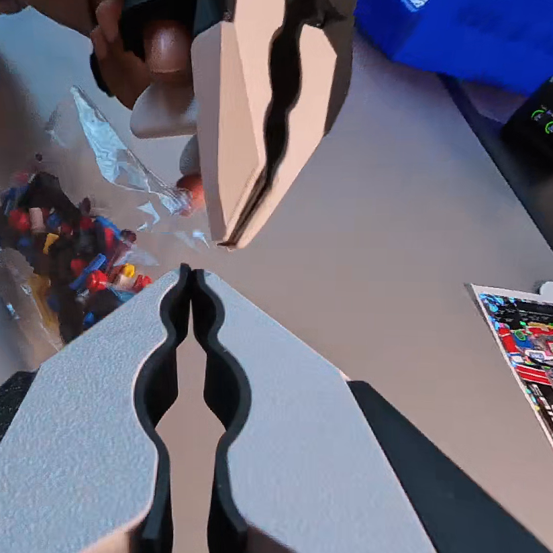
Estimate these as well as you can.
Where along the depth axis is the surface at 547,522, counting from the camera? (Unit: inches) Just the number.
10.6
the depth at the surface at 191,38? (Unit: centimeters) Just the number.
19.4
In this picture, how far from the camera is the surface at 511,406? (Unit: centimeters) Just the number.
31.6
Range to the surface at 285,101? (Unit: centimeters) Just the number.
19.6
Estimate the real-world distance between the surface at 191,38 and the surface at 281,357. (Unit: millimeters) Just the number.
138
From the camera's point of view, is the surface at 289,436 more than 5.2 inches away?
no
